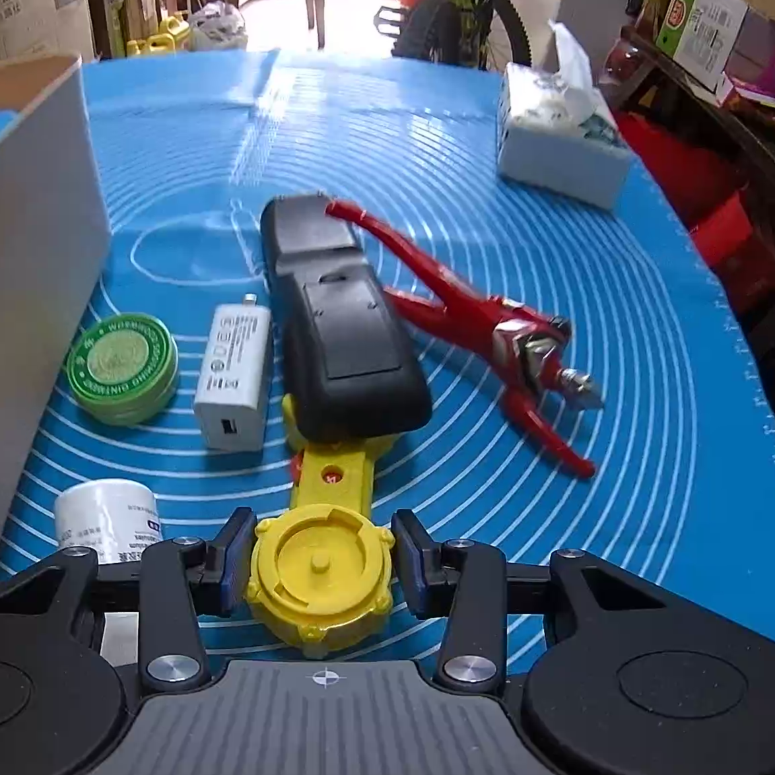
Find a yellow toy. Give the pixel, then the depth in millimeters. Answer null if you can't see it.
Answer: 322,580, 119 mm
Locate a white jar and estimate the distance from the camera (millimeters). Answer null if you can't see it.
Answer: 106,520, 145 mm
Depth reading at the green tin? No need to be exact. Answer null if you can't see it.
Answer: 196 mm
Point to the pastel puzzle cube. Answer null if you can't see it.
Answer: null
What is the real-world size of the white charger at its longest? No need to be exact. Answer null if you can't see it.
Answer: 58 mm
